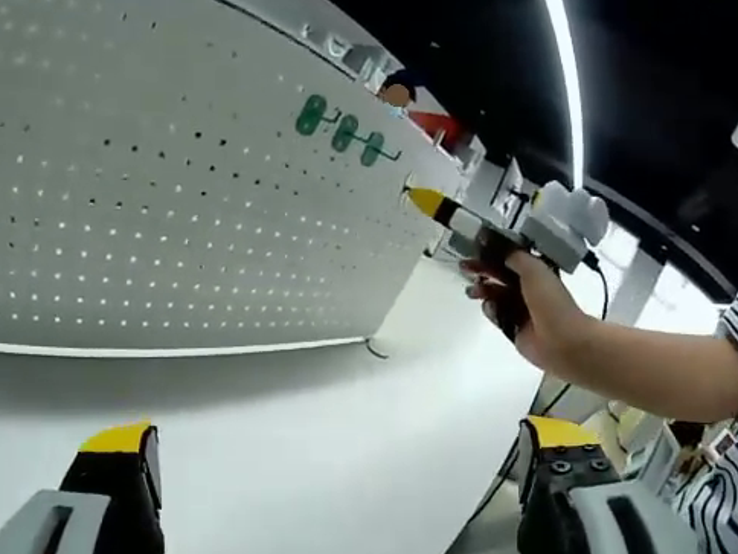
**So how far is the upright white pegboard at [151, 190] from the bench at [305, 464]?
[A] 53.6 cm
[B] 31.4 cm**
B

**Compare the depth of the upright white pegboard at [151, 190] and the point at [412, 513]. Which is farther?
[A] the upright white pegboard at [151, 190]
[B] the point at [412, 513]**
B

**Let me know the depth of the point at [583, 243].
[A] 36.5 cm
[B] 23.7 cm
[C] 86.1 cm
[D] 56.0 cm**
B

**does the bench at [305, 464] sit further than 70 cm away from the lens
[A] Yes
[B] No**
B

**Which one's nearer, the point at [238, 525] or the point at [385, 499]?
[A] the point at [385, 499]
[B] the point at [238, 525]**
B

**What's the range from the camera to the point at [476, 243]?
[A] 58.9 cm
[B] 28.1 cm**
B

**Which is closer to the camera if you compare the point at [288, 278] and the point at [537, 280]?
[A] the point at [537, 280]
[B] the point at [288, 278]**
A

